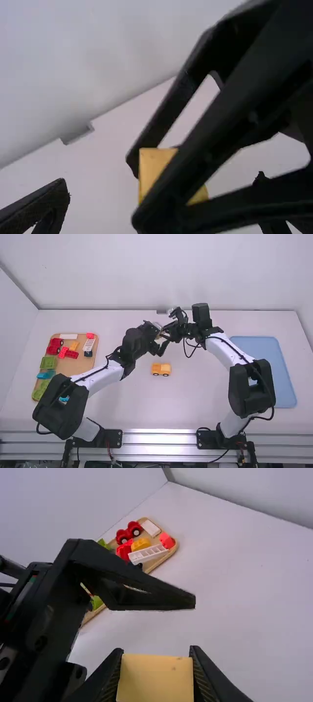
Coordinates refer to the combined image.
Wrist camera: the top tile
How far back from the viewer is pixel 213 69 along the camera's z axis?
88 mm

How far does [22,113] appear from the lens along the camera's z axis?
34.2 centimetres

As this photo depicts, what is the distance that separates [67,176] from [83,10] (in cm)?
28.3

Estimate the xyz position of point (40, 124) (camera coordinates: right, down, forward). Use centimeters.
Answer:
(-23.8, 1.2, 37.4)

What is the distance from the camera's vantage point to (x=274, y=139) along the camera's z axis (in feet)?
1.20

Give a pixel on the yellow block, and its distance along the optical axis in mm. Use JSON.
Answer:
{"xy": [150, 168], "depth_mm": 79}

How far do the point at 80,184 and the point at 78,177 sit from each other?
15mm

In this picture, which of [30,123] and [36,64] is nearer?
[36,64]

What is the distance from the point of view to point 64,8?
0.30 meters

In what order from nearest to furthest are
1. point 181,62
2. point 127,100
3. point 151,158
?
point 151,158, point 127,100, point 181,62

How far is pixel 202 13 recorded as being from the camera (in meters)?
0.49

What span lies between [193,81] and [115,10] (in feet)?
1.09

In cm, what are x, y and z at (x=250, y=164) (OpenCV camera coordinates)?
(15.7, 7.9, 33.2)

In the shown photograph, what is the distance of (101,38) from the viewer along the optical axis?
14.17 inches

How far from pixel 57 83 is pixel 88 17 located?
0.13 metres

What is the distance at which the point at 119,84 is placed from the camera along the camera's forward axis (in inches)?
17.52

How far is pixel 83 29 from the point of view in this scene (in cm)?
33.1

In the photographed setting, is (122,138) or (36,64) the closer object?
(36,64)
